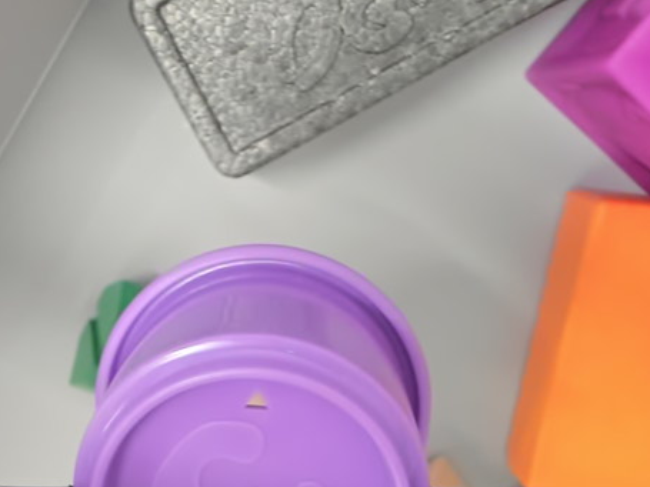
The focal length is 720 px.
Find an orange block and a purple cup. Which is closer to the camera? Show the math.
Orange block: at (623, 344), depth ~ 21.1 cm
Purple cup: at (252, 480), depth ~ 10.5 cm
Comparison: 10.5 < 21.1
Closer: purple cup
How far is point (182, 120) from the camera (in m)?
0.204
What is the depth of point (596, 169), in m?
0.216
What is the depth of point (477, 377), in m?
0.235
